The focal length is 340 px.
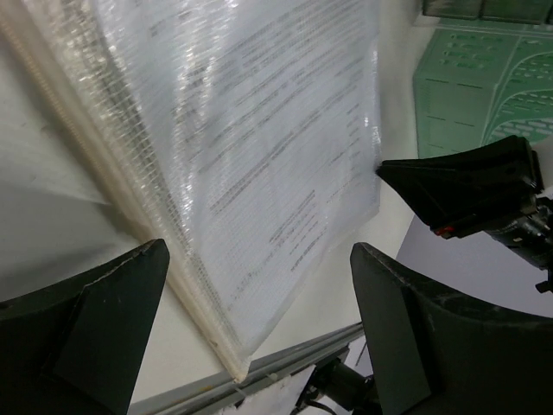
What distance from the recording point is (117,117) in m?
0.128

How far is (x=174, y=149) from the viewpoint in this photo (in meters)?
0.155

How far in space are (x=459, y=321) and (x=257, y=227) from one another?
0.182 metres

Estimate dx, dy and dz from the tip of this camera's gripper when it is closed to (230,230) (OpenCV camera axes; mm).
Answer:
(-20, -4, 65)

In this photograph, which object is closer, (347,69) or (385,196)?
(347,69)

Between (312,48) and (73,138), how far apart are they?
0.157 metres

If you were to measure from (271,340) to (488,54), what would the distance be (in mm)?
391

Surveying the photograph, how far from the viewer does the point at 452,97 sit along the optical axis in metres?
0.403

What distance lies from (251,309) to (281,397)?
217mm

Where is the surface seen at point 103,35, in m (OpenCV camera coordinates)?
(-0.056, -0.059, 0.113)

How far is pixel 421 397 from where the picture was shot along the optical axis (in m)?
0.081

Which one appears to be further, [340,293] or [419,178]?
[340,293]

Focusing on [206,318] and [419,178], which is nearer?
[206,318]

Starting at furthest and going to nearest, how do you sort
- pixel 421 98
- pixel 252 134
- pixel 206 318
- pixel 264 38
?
1. pixel 421 98
2. pixel 206 318
3. pixel 252 134
4. pixel 264 38

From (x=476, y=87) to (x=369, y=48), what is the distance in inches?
6.71

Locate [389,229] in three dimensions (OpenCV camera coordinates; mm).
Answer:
(215, 34, 611)

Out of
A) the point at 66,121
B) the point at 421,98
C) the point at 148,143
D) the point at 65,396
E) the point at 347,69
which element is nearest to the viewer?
the point at 65,396

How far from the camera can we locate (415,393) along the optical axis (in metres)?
0.084

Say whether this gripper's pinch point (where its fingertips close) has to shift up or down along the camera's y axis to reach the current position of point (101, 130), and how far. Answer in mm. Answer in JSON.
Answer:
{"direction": "up", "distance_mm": 46}

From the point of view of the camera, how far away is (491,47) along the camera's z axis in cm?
37.6

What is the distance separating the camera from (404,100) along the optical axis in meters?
0.410

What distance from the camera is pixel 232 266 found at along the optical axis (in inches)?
9.13

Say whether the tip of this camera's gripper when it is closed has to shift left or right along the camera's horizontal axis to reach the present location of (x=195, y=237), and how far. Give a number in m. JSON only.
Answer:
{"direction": "left", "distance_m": 0.036}

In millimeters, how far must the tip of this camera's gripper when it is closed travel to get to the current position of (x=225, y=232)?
66

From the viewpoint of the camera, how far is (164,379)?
0.704 ft

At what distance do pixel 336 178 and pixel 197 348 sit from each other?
19.3 cm

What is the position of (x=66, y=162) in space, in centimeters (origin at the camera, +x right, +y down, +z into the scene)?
(-7.2, -1.7, 11.9)
